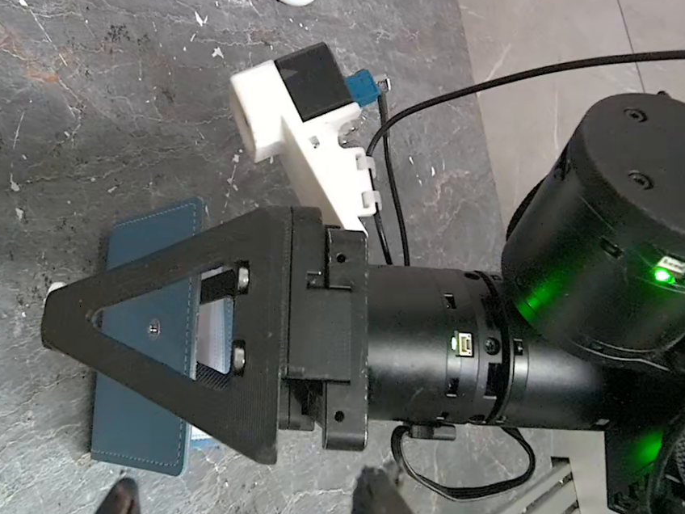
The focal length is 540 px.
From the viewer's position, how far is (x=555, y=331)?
191 millimetres

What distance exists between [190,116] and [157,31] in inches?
2.12

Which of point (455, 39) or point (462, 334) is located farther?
point (455, 39)

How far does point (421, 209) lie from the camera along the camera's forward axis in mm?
574

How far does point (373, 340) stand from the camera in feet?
0.650

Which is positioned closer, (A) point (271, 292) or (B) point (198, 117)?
(A) point (271, 292)

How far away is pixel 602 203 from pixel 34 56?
0.256m

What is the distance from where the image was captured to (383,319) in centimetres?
20.1

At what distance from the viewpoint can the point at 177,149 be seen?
31.8 centimetres

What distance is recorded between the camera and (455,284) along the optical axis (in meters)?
0.217

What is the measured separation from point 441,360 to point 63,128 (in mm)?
208

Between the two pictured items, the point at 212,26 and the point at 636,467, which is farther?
the point at 212,26

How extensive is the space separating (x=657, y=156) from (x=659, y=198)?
17 millimetres

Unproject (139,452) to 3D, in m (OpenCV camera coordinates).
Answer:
(-0.090, 0.079, 0.234)

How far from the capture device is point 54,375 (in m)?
0.235

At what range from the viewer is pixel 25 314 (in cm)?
22.8

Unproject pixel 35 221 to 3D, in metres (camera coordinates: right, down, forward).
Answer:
(-0.147, -0.016, 0.238)

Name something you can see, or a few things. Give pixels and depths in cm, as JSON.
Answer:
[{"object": "card holder", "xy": [142, 426], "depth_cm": 23.4}]
